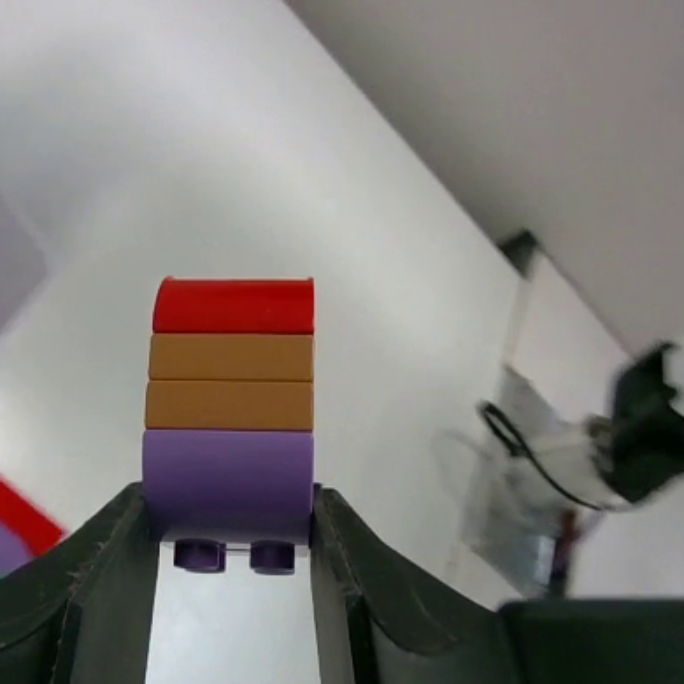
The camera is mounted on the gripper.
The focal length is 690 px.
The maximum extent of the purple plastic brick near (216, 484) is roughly 32 millimeters.
